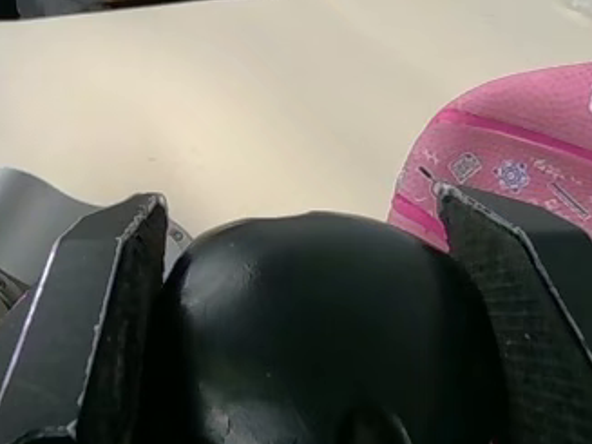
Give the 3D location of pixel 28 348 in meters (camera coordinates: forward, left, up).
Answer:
(0.063, 0.024, -0.011)

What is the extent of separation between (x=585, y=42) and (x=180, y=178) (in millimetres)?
439

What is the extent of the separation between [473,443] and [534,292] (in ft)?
0.05

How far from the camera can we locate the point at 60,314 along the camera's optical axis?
0.07 meters

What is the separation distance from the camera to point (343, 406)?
69 mm

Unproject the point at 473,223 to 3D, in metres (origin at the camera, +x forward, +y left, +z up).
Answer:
(0.088, -0.021, 0.000)

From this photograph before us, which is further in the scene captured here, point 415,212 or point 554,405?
point 415,212

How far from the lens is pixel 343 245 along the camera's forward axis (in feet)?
0.28

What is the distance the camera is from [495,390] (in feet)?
0.26

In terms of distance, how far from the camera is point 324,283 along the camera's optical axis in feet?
0.26

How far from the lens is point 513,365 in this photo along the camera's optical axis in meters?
0.08

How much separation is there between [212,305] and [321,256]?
0.01 m

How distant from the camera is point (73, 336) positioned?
0.06 metres

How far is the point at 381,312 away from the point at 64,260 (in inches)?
1.33

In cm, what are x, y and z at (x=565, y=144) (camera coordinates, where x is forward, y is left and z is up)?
(23.2, -8.5, 2.5)

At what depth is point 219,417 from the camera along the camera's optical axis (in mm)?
69

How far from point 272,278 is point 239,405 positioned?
0.049ft

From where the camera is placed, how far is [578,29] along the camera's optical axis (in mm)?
724

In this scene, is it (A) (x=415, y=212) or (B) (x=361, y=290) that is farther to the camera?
(A) (x=415, y=212)
